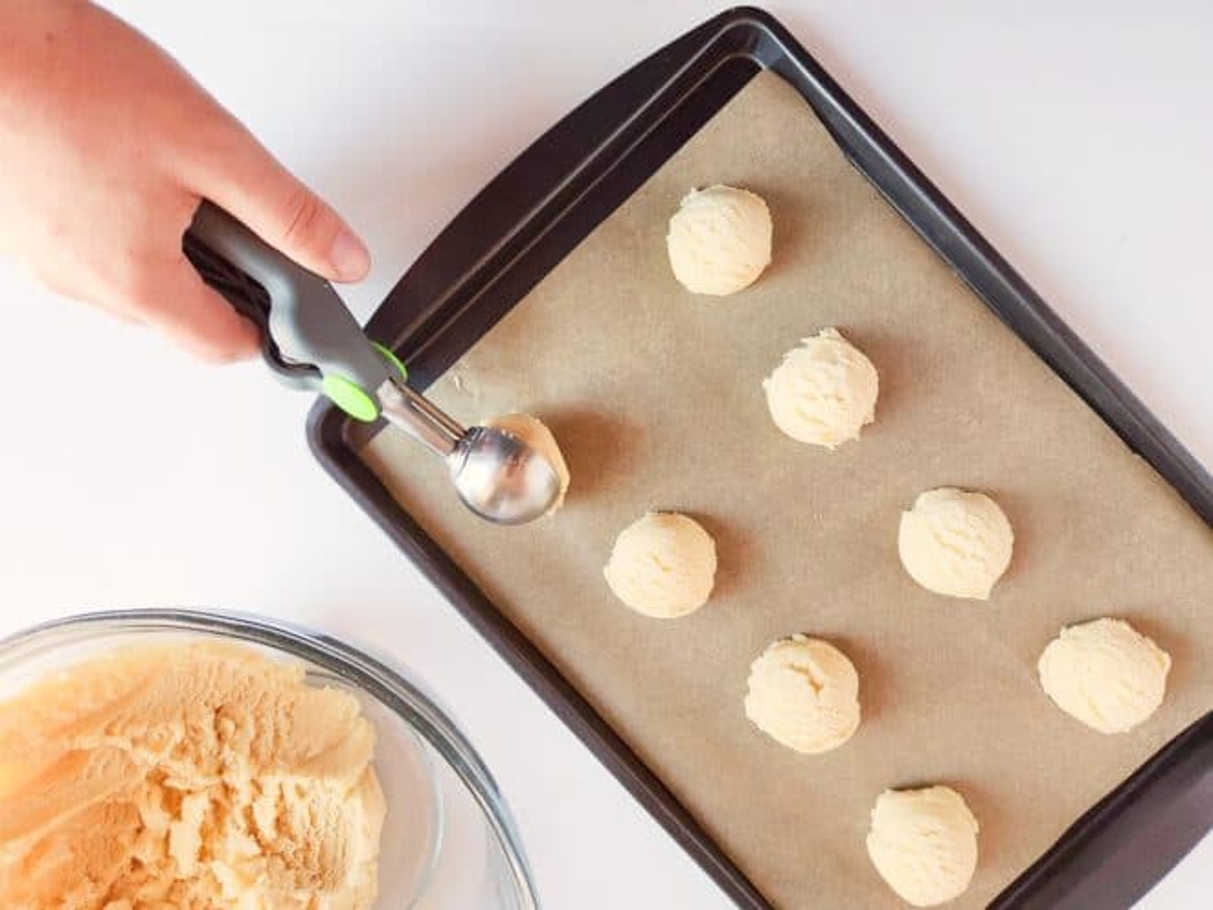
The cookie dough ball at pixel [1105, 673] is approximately 4.7 cm in width.
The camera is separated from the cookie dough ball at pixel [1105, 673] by 67.6 cm.
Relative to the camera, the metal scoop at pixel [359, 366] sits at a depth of 63.2 cm.
